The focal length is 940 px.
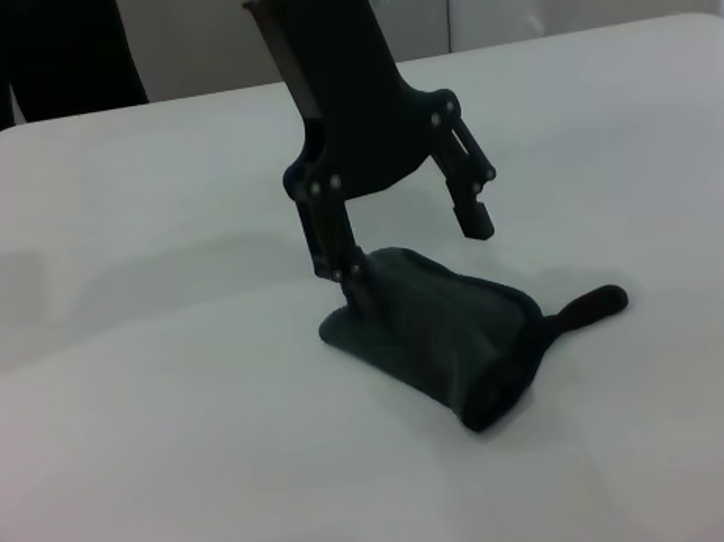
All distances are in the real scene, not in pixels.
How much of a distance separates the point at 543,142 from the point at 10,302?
0.343 metres

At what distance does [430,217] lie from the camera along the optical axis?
565mm

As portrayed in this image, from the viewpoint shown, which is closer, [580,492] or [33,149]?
[580,492]

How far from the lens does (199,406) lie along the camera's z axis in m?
0.449

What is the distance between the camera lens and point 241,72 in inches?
63.80

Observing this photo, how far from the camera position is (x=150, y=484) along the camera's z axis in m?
0.411

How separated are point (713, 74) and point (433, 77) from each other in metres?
0.202

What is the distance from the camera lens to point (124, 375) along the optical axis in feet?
1.552

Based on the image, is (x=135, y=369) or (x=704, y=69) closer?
(x=135, y=369)

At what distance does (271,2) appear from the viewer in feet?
1.157

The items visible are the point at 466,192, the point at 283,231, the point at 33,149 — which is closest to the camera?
the point at 466,192

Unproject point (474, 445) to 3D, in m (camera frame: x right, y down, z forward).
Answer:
(0.049, 0.077, 0.411)

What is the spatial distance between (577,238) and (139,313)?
0.806 feet

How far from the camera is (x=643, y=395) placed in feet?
1.396

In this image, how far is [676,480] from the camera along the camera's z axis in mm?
385

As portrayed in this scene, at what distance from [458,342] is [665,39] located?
42.0 centimetres

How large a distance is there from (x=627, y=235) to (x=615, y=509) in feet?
0.655

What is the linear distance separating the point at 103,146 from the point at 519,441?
15.89 inches

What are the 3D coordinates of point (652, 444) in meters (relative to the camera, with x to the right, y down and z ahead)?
(0.124, 0.074, 0.402)

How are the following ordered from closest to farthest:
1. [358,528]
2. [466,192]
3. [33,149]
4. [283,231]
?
[358,528], [466,192], [283,231], [33,149]

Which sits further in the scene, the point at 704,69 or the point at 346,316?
the point at 704,69

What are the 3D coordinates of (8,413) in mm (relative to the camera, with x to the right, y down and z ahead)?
(-168, 68, 457)

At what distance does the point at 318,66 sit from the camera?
1.211 ft
